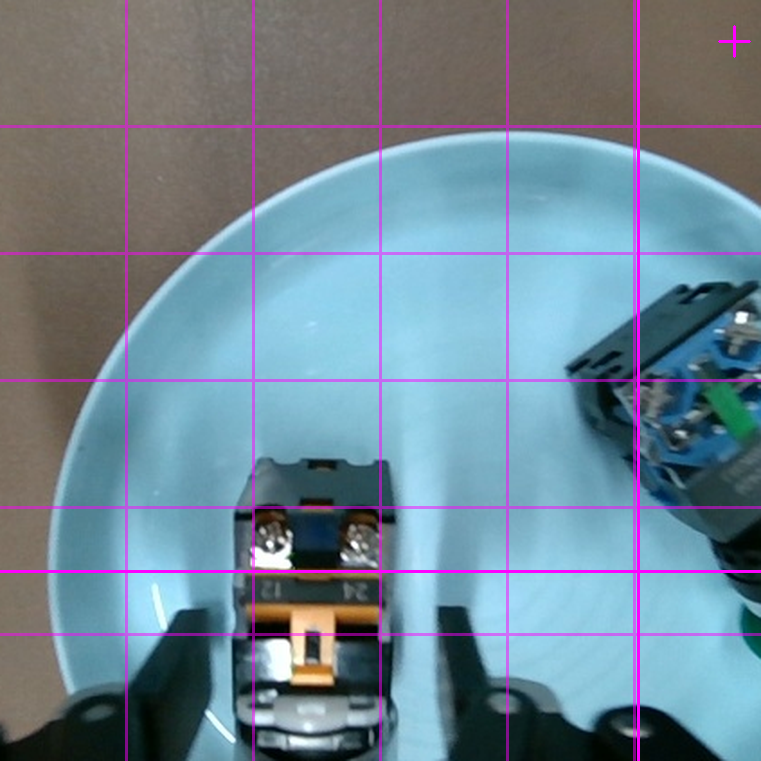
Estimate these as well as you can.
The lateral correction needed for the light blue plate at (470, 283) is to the right.
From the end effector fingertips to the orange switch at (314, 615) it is 4.2 centimeters.
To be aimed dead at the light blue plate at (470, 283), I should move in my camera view up.
